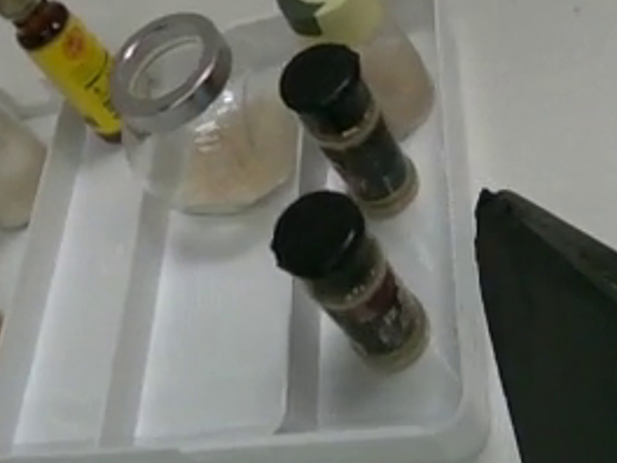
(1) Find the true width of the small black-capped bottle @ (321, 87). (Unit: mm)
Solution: About 34 millimeters.
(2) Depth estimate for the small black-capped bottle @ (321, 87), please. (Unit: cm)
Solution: About 42.9 centimeters.
